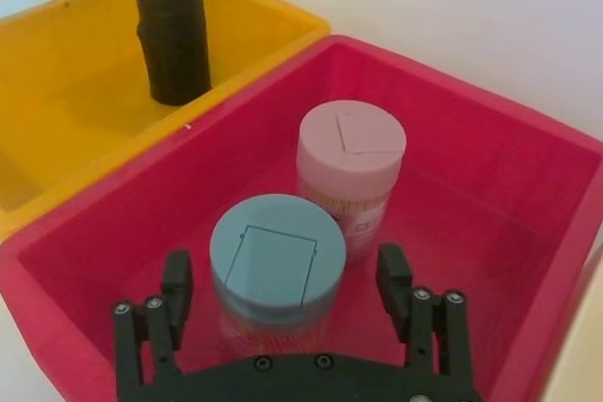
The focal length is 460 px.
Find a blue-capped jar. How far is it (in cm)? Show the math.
Position in the image: (277, 249)
Edges: (212, 276), (342, 270)
Span in pixels = √((342 - 212)² + (276 - 270)²) = 130 px
Physical span ≈ 4.6 cm
Depth = focal length × physical span / span in pixels = 460 × 4.6 / 130 = 16.3 cm
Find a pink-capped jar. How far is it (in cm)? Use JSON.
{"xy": [350, 147], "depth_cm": 20.6}
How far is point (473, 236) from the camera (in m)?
0.271
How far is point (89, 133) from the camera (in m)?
0.330
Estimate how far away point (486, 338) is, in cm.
22.6
